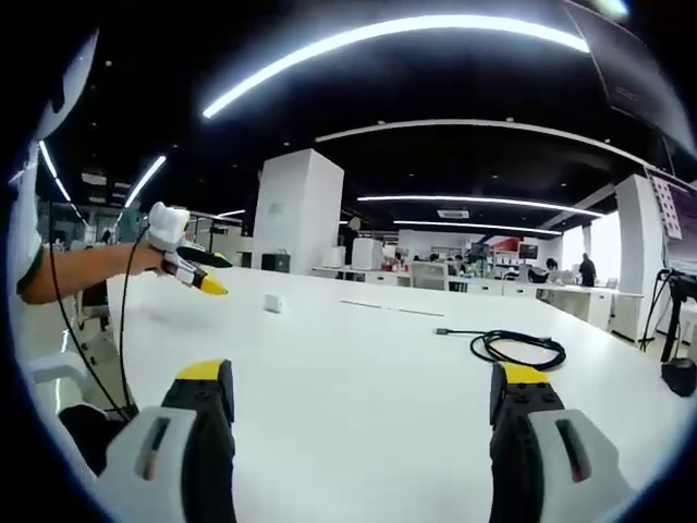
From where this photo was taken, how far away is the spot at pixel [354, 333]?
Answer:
38.2cm
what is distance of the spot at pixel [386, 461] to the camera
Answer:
10.6cm
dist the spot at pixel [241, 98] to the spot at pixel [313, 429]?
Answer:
326.6cm
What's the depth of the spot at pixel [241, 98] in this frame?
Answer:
201.9cm
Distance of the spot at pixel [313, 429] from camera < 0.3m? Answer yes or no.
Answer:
yes
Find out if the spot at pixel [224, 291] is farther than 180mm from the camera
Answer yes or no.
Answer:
yes
